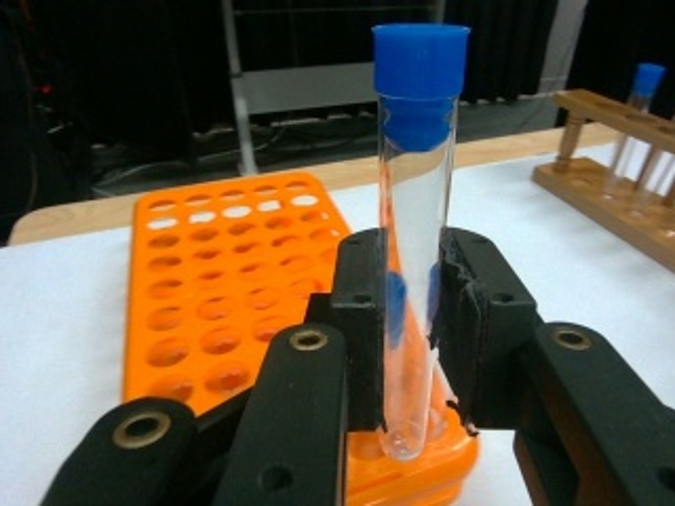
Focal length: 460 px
Camera-wise, pixel (x=60, y=370) or pixel (x=55, y=239), which is closer? pixel (x=60, y=370)
What is the depth value of pixel (x=441, y=135), in cm? Leave out the unit. 7
Compute the depth of pixel (x=568, y=260) in camera coordinates. Give it in cm. Leave out the unit. 33
camera to pixel (x=199, y=456) longer than camera to pixel (x=22, y=163)? (Y/N) N
Need depth of pixel (x=522, y=336) from the camera. Give it in cm. Leave out the unit. 7
how far pixel (x=55, y=239) from pixel (x=22, y=163)
Give it in cm. Leave out the unit. 108
